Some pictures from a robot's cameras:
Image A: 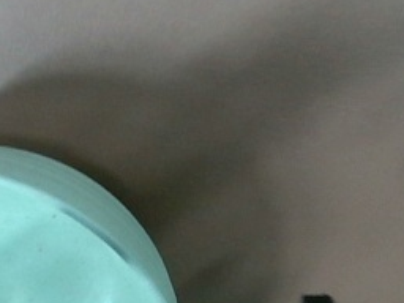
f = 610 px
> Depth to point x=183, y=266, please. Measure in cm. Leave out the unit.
23.9
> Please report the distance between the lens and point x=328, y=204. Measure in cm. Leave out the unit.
22.4
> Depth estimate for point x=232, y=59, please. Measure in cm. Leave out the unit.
20.5
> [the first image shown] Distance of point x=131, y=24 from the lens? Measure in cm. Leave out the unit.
20.3
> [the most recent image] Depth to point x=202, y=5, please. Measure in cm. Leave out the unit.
19.8
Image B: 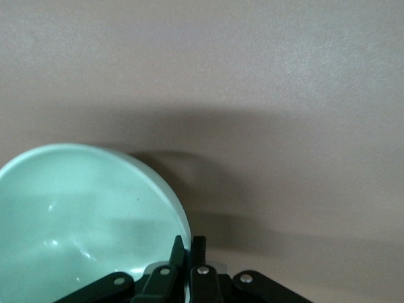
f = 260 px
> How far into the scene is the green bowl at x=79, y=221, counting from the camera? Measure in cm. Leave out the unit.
19.6
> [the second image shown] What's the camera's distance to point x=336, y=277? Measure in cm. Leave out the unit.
18.0
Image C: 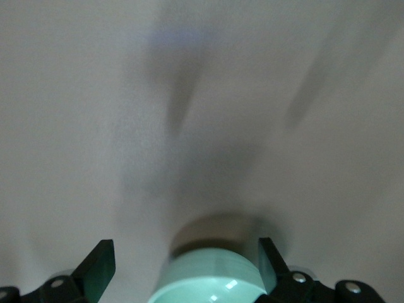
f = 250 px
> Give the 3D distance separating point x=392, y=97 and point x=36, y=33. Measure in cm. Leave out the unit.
27.0
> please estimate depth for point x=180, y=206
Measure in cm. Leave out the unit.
24.9
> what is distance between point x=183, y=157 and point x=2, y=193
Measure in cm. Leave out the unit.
18.6
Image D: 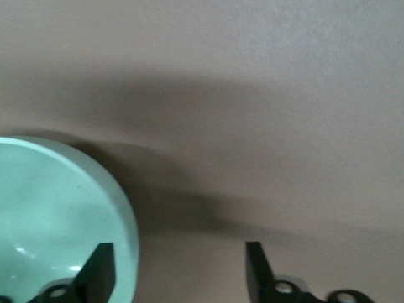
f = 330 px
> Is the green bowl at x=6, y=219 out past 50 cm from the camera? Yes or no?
No
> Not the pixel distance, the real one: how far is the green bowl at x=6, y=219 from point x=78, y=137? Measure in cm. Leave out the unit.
8.0
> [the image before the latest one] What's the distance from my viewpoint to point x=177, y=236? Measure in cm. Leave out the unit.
27.1
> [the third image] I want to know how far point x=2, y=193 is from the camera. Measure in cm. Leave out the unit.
24.0
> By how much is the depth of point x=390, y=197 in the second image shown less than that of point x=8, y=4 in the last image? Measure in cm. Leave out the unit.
3.2
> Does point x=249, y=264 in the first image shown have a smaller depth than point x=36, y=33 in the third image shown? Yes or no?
No
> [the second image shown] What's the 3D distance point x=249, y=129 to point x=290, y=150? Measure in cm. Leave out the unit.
3.0
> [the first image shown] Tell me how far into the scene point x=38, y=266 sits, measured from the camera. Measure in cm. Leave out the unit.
22.9
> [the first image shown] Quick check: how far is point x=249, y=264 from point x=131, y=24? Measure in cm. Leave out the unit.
10.1
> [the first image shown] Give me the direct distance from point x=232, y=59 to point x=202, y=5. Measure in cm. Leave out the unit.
2.1
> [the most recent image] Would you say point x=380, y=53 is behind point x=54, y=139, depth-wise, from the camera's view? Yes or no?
No
